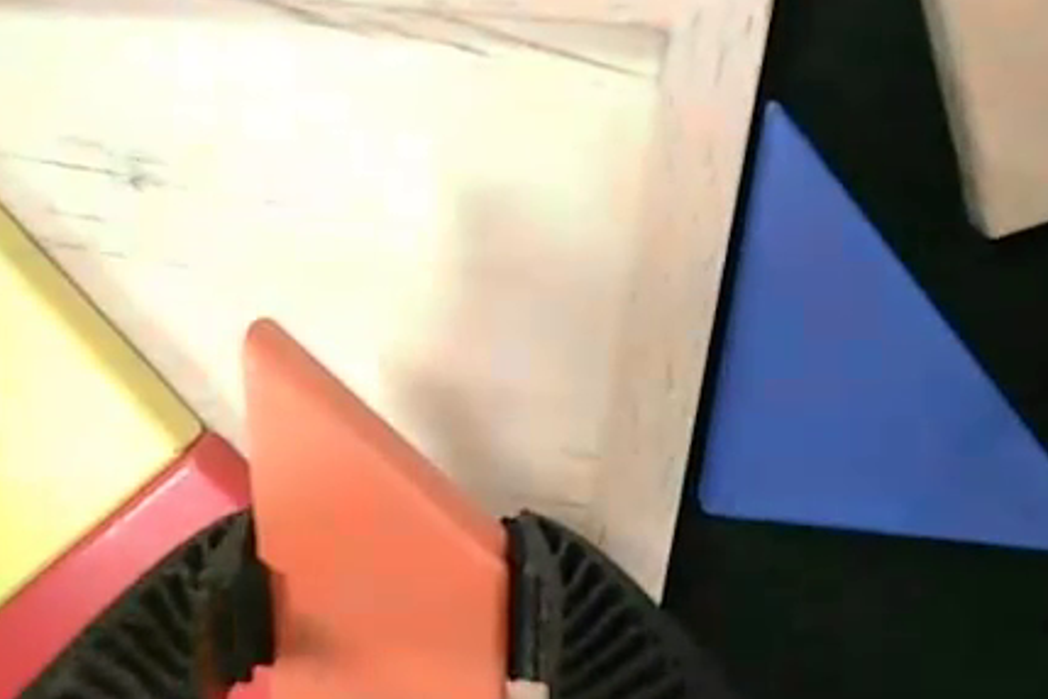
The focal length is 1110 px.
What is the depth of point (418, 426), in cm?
14.2
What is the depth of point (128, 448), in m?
0.145
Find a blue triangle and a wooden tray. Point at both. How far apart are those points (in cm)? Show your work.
Blue triangle: at (856, 416), depth: about 13.2 cm
Wooden tray: at (438, 138), depth: about 12.8 cm
Offset in the image plane: about 5.9 cm
Depth offset = 13.2 - 12.8 = 0.4 cm
Distance = sqrt(offset in the image plane^2 + depth offset^2) = sqrt(5.9^2 + 0.4^2) = 5.9 cm
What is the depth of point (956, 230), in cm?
12.7
